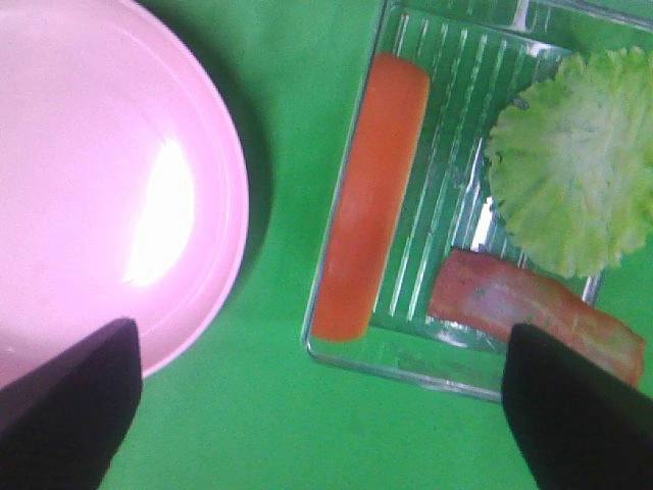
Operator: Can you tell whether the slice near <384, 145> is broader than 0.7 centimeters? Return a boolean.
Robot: true
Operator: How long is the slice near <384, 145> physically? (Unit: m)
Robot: It's 0.092 meters long.
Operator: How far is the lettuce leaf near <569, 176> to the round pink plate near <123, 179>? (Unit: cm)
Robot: Best guess: 23.4 centimeters.
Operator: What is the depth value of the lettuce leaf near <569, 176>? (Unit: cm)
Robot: 27.6 centimeters or so.
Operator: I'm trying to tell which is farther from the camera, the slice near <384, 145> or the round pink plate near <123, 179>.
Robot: The round pink plate is farther.
